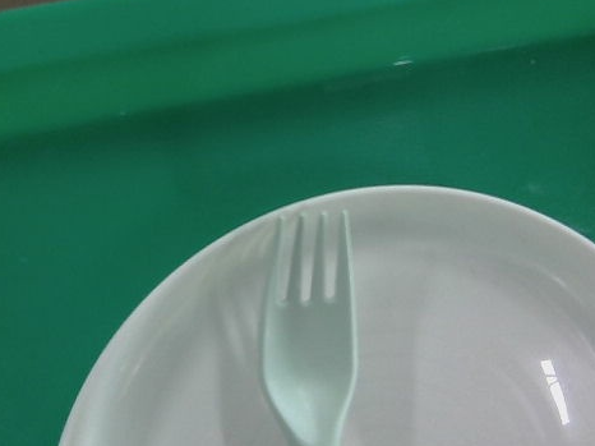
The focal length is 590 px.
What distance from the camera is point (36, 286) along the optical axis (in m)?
0.17

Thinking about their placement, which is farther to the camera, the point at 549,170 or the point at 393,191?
the point at 549,170

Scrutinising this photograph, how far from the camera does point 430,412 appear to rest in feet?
0.53

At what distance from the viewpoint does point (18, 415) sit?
0.17 metres

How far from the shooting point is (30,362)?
0.17m

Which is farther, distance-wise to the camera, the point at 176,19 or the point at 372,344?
the point at 372,344

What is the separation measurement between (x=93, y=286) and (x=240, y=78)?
0.07 meters

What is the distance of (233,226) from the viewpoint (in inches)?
6.74

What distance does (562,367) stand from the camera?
162 millimetres

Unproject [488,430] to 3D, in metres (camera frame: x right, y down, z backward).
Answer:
(0.050, 0.055, -0.161)

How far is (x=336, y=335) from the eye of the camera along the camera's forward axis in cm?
15.4

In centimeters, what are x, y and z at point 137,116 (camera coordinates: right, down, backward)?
(-4.6, -3.0, -16.7)

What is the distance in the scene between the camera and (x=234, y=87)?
166 mm

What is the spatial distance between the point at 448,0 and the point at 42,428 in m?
0.16

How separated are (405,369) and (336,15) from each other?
0.307 feet

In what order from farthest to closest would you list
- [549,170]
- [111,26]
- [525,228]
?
[549,170] > [525,228] > [111,26]

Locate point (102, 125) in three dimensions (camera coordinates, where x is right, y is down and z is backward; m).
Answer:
(-0.055, -0.028, -0.166)

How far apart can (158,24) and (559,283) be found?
0.12 m

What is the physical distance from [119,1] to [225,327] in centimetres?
8.5

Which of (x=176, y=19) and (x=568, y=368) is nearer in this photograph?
(x=176, y=19)

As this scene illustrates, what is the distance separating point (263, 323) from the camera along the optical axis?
154mm

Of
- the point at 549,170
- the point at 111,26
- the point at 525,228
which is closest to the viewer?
the point at 111,26
